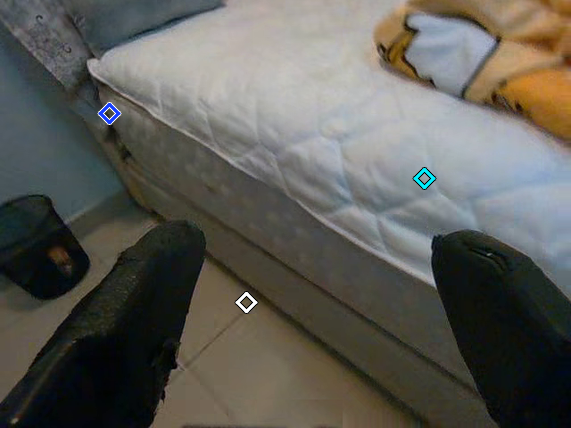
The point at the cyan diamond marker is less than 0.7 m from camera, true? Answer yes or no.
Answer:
Yes.
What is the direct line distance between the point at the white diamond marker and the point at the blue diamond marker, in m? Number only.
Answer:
0.646
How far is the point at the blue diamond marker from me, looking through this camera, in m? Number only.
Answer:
0.998
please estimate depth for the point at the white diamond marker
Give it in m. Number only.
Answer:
0.971
